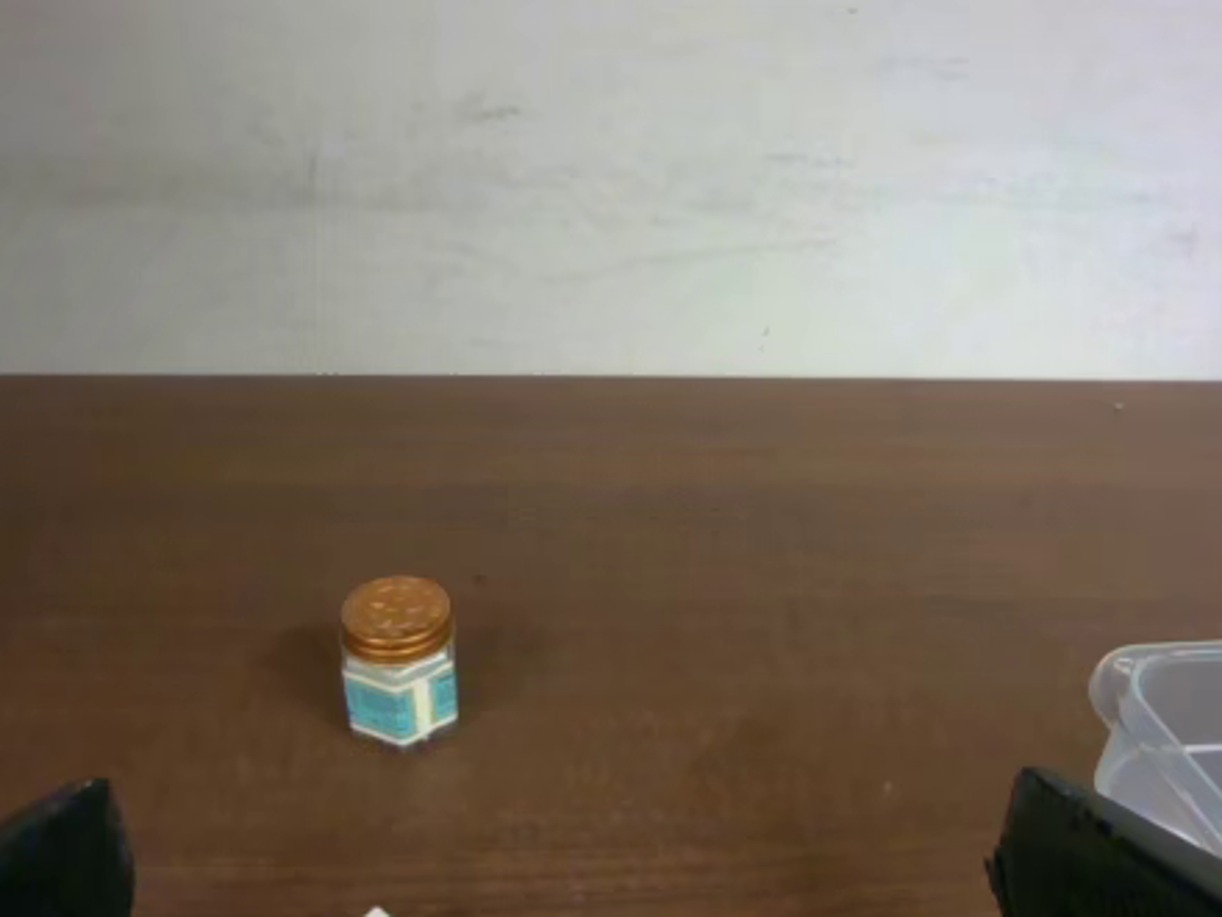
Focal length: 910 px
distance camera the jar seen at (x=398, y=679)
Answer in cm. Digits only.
31
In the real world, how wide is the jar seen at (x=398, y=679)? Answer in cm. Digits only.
4
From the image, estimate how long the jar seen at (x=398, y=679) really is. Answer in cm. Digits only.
6
